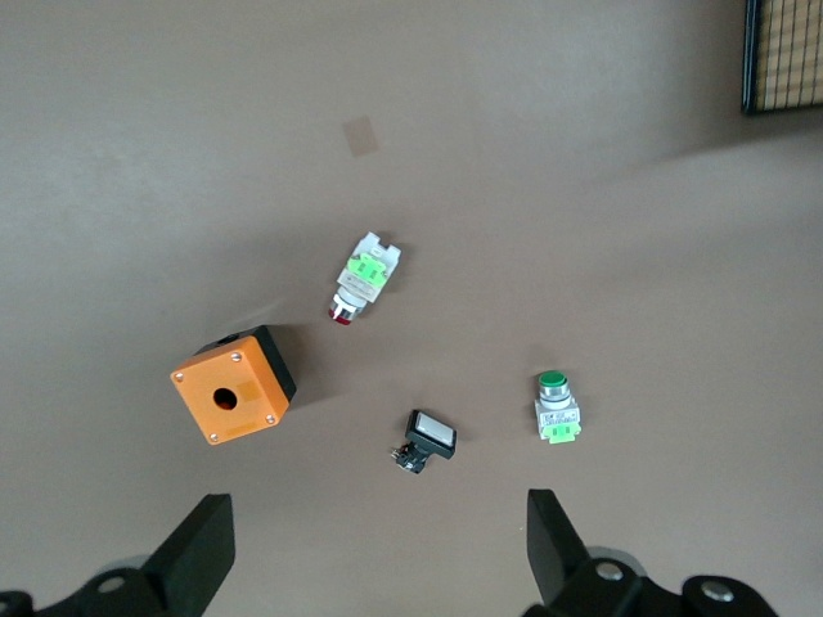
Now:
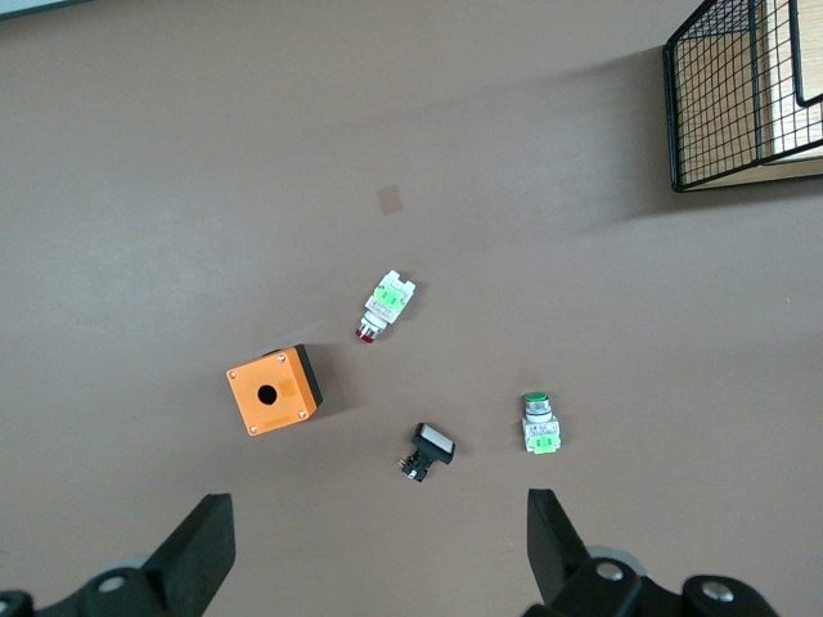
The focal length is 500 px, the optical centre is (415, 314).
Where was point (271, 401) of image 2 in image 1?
[231, 406]
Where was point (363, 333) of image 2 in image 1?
[337, 314]
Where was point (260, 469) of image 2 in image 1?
[231, 466]
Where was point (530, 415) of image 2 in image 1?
[545, 401]
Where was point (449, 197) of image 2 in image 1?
[441, 130]
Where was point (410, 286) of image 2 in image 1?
[394, 252]
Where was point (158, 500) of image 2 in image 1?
[119, 502]
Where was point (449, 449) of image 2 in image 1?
[449, 441]
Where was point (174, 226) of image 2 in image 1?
[76, 182]
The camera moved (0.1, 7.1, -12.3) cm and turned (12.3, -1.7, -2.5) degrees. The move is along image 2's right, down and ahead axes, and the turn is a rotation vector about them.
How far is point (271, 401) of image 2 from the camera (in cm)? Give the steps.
In image 1: (231, 406)
Lens distortion: small
With the camera's turn undone = (231, 406) rotated by (-12.3, 1.7, 2.5) degrees = (230, 513)
Shift in y = 513 - 401 = 112 px
Pixels from centre = 513 - 314 = 199 px
Depth = (focal length * move down - pixels from centre * move ahead) / shift = (500 * 7.1 - 199 * (-12.3)) / 112 = (3550 - (-2447.7)) / 112 = 5997.7 / 112 = 53.6 cm
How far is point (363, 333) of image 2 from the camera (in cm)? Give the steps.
In image 1: (337, 314)
Lens distortion: small
With the camera's turn undone = (337, 314) rotated by (-12.3, 1.7, 2.5) degrees = (348, 420)
Shift in y = 420 - 333 = 87 px
Pixels from centre = 420 - 314 = 106 px
Depth = (focal length * move down - pixels from centre * move ahead) / shift = (500 * 7.1 - 106 * (-12.3)) / 87 = (3550 - (-1303.8)) / 87 = 4853.8 / 87 = 55.8 cm
